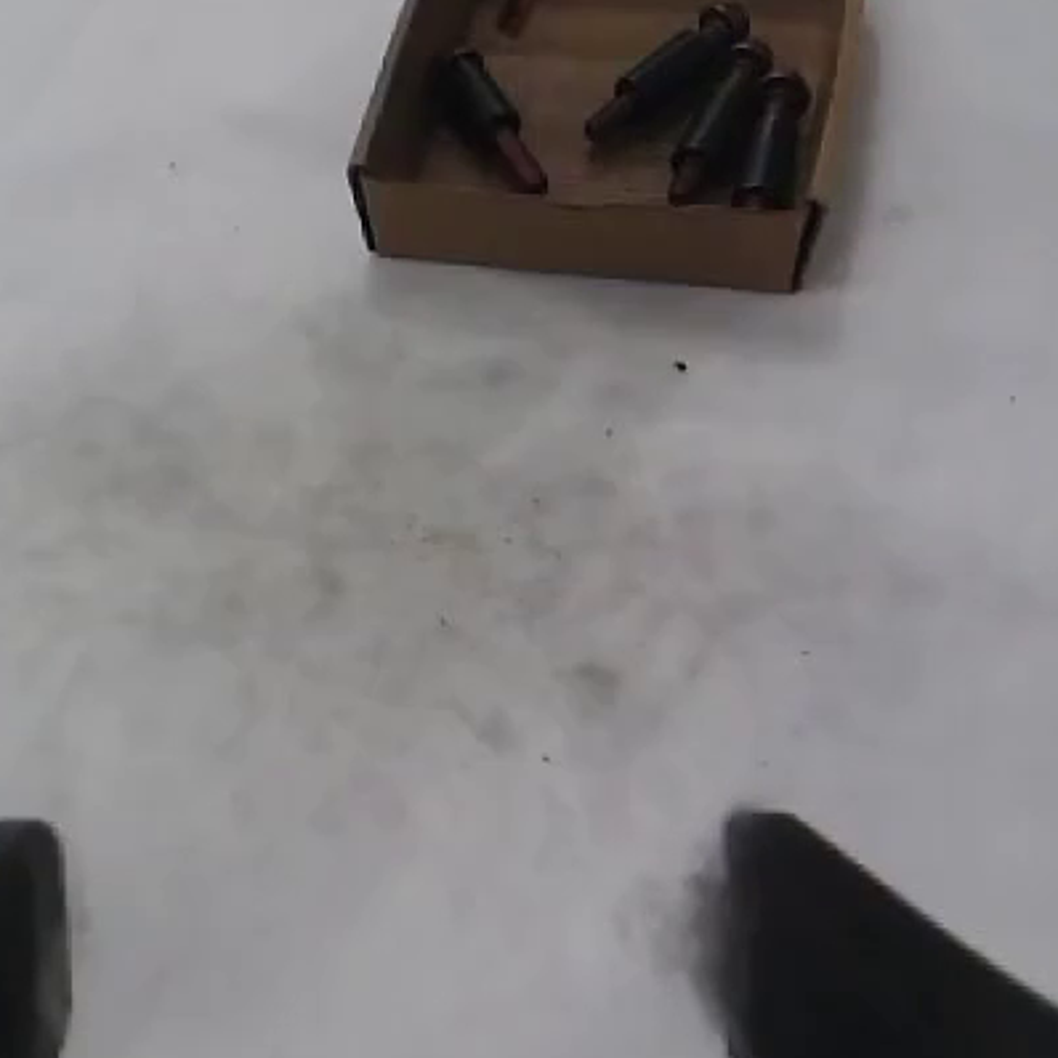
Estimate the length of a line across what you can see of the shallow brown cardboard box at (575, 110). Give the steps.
Actual size ≈ 15.6 cm
Endpoints: (372, 93), (843, 134)
Size in the image = √((843 - 372)² + (134 - 93)²) = 473 px
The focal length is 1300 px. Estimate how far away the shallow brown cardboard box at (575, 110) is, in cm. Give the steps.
Distance = focal length · actual size / size in the image = 1300 · 15.6 / 473 = 42.9 cm
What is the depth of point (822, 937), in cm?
9.5
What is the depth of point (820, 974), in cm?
9.6
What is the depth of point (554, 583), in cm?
39.1
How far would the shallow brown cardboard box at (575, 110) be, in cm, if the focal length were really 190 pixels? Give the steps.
Distance = focal length · actual size / size in the image = 190 · 15.6 / 473 = 6.3 cm
